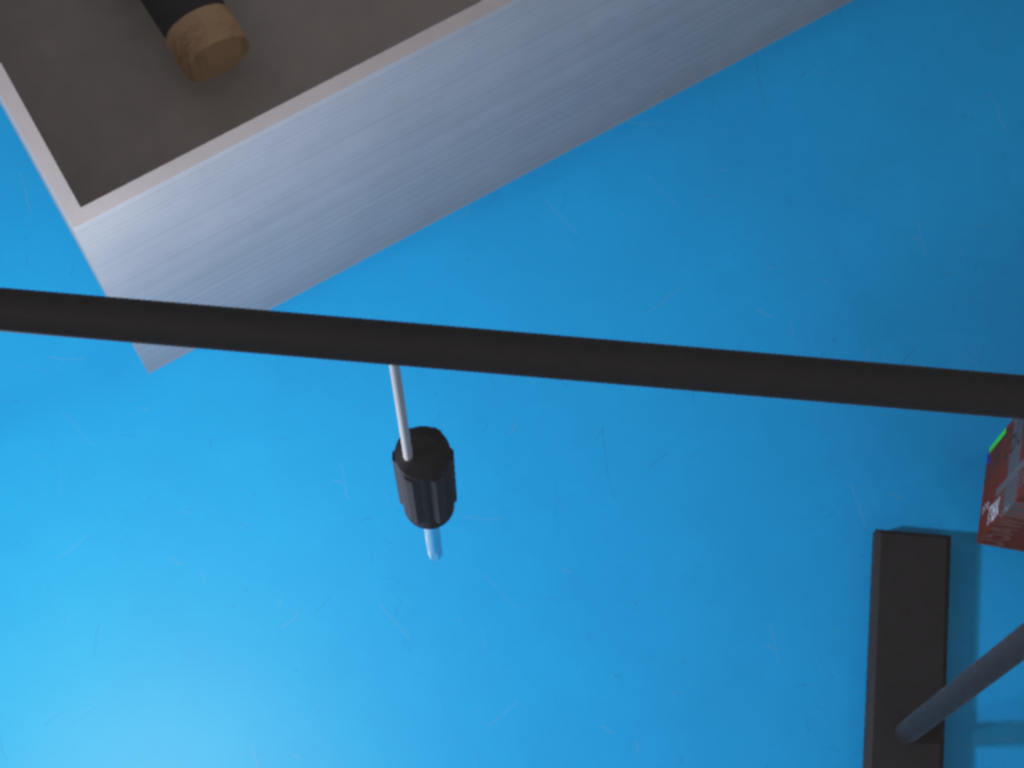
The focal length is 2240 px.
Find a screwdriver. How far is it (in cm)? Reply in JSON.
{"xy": [427, 483], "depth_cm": 53.1}
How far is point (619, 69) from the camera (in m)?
0.896
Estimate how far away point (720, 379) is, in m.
0.437
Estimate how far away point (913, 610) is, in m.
0.882
